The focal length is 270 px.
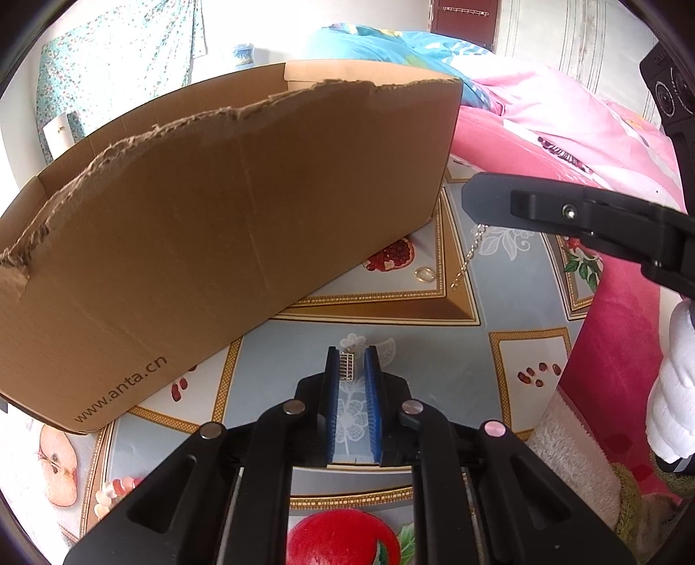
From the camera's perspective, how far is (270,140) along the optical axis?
7.5 centimetres

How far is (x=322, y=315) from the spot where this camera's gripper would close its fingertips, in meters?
0.031

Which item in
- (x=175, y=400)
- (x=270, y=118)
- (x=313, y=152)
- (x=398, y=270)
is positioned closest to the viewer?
(x=270, y=118)

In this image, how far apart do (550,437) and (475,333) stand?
0.268 feet

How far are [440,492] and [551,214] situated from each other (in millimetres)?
83

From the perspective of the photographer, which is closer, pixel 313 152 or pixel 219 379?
pixel 313 152

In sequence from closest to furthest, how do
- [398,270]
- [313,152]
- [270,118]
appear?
[270,118]
[313,152]
[398,270]

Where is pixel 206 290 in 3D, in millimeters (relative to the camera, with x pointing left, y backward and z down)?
(58, -99, -1)

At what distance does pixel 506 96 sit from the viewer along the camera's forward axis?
378 millimetres

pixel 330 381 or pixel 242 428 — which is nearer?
pixel 242 428

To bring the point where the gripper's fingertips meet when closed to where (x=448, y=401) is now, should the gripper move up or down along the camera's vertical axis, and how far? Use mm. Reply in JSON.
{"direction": "down", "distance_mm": 19}

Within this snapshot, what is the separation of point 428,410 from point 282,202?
90mm

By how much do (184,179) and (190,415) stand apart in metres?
0.110

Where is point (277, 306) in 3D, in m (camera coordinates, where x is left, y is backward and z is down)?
(0.038, -0.141, 0.007)

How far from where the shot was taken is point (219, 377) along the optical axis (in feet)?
0.400

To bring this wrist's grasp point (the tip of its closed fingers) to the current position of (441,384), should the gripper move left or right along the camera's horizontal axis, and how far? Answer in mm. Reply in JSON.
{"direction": "right", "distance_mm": 47}

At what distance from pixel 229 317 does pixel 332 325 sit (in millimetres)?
55

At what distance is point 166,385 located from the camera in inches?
4.52

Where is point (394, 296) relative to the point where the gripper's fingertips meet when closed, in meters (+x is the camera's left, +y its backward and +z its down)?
(-0.028, -0.026, -0.033)

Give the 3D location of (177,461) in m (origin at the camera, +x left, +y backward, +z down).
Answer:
(0.045, -0.050, 0.045)

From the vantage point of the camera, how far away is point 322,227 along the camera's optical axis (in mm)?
123

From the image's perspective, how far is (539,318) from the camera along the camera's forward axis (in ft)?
0.477

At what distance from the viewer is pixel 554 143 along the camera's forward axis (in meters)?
0.315

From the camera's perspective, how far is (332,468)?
0.098 meters

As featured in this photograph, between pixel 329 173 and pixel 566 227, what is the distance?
92 mm

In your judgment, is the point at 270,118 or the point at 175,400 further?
the point at 175,400

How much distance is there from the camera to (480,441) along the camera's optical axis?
0.061 metres
